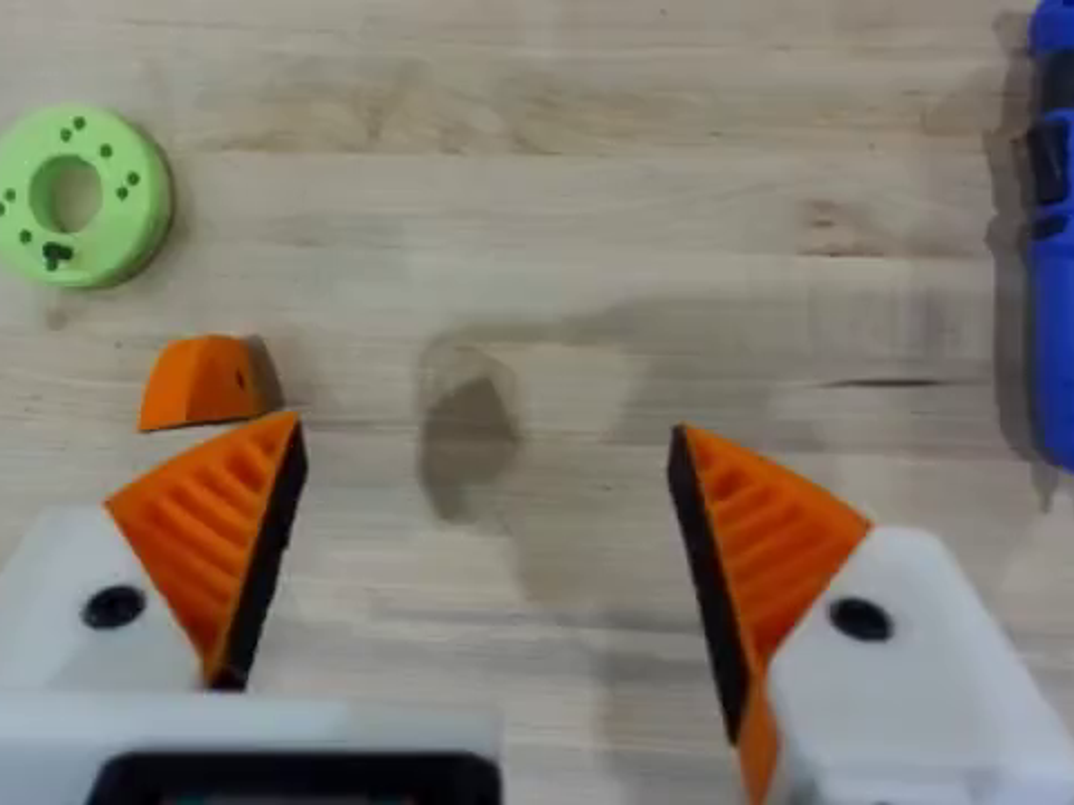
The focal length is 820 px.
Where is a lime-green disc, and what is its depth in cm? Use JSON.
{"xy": [68, 135], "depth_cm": 39.6}
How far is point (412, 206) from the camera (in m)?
0.40
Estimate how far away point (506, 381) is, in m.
0.40
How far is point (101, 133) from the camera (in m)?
0.39
